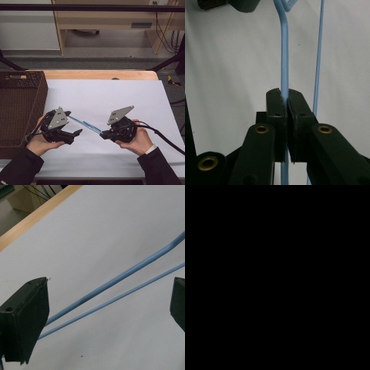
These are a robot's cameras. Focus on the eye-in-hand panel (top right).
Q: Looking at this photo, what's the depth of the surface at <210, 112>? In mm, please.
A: Roughly 229 millimeters from the viewpoint.
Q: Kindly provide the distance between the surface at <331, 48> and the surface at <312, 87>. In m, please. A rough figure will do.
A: My estimate is 0.08 meters.
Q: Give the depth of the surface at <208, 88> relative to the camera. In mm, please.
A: Roughly 245 millimeters.
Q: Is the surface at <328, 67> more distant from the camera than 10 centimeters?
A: yes
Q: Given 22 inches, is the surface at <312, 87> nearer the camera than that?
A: yes
